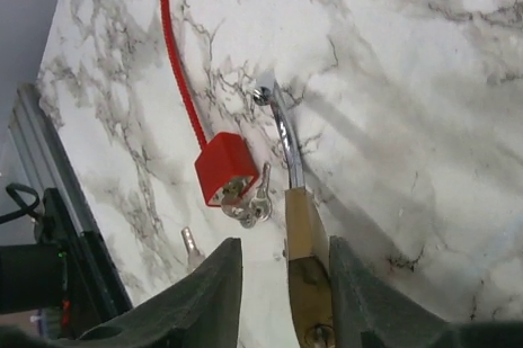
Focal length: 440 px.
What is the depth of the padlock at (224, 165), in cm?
24.7
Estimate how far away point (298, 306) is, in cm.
15.5
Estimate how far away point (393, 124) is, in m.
0.193
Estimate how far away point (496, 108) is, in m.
0.163
